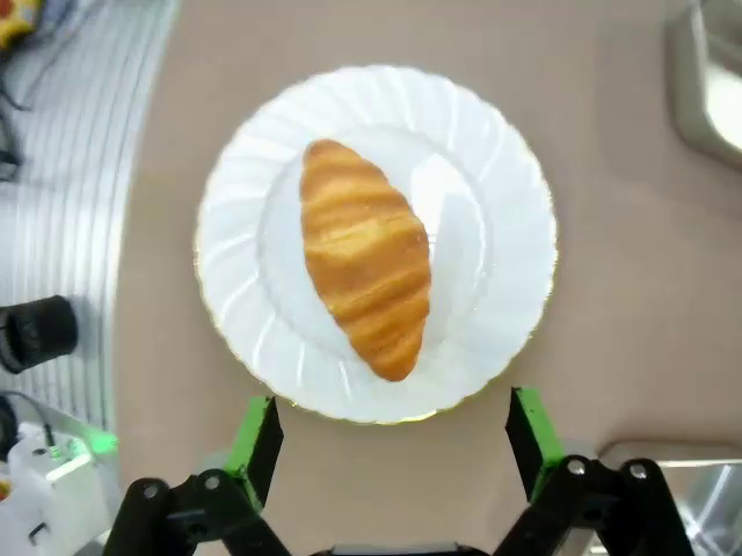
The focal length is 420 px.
When it comes to actual width, the wider of the golden-brown ridged croissant and the white plate located at (x=467, y=173) is the white plate.
In camera directions, the white plate located at (x=467, y=173) must be moved to the golden-brown ridged croissant located at (x=364, y=236) by 61 millimeters left, 43 millimeters down and 28 millimeters back.
